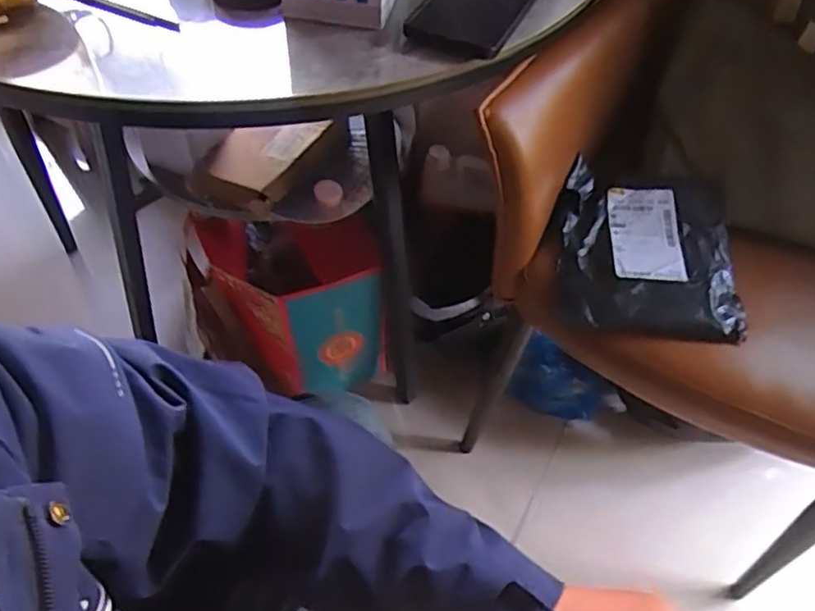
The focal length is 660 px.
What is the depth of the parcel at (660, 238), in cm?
72.3
